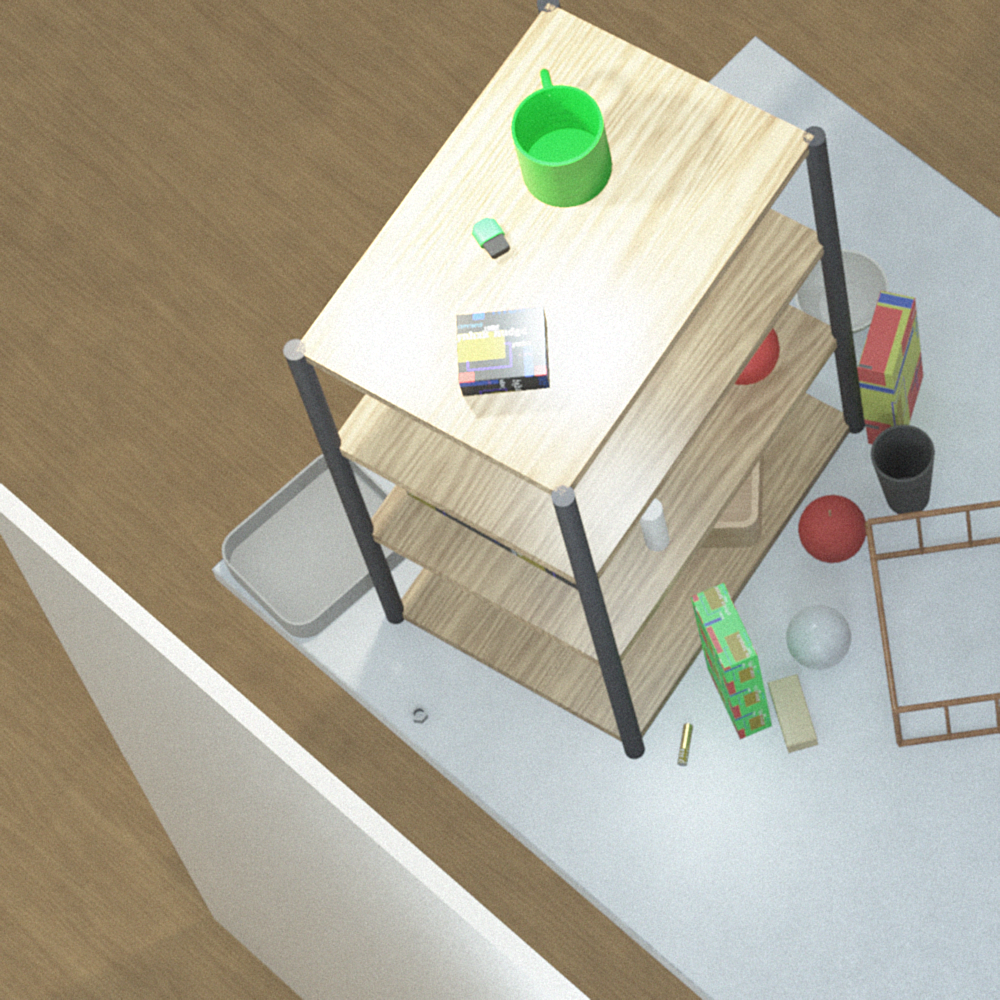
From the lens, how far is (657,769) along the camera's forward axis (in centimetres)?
453.1

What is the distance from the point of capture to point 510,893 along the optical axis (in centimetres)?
526.5

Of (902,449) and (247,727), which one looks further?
(902,449)

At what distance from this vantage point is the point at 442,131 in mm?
5729

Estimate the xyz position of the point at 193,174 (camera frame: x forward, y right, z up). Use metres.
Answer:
(5.751, -0.396, 0.420)

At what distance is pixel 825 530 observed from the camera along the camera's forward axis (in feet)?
14.934

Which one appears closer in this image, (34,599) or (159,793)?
(159,793)

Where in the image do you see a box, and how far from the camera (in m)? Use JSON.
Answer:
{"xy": [503, 351], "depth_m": 4.044}

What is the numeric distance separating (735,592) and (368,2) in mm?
1507

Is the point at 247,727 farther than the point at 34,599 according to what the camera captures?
No

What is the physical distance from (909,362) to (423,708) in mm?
614

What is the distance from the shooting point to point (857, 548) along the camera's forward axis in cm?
456.9

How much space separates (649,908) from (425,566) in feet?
1.350

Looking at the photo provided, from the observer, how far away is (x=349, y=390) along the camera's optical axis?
18.321ft

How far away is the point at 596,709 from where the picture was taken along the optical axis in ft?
14.934

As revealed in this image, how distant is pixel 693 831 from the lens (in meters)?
4.497

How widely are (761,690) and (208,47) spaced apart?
1.716m

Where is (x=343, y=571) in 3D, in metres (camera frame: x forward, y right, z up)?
(4.672, -0.164, -0.075)

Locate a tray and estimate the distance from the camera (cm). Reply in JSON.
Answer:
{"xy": [305, 551], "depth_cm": 468.8}
